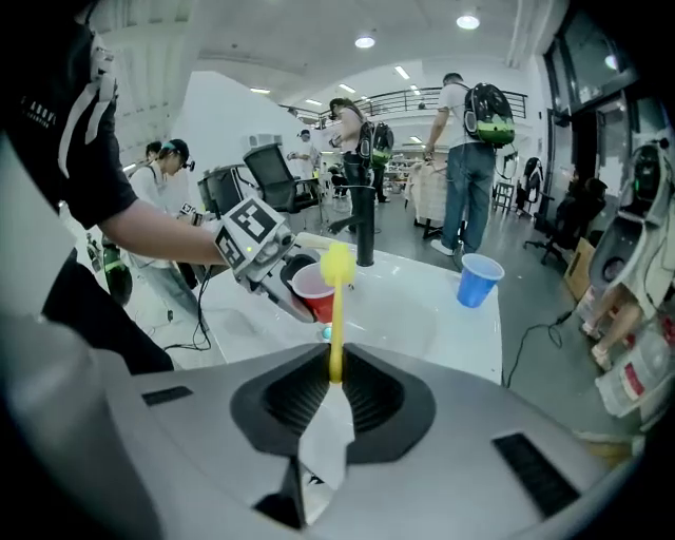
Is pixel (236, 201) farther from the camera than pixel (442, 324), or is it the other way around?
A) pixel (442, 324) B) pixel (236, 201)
B
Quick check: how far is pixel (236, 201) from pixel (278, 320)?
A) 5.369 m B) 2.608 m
B
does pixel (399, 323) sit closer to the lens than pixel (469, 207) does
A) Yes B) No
A
